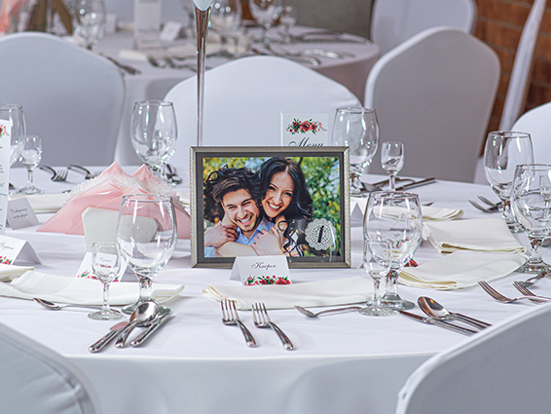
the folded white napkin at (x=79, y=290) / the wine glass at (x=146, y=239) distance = 0.2 m
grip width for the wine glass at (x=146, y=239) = 0.1 m
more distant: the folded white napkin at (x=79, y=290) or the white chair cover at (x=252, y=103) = The white chair cover
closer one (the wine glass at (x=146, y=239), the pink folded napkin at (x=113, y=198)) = The wine glass
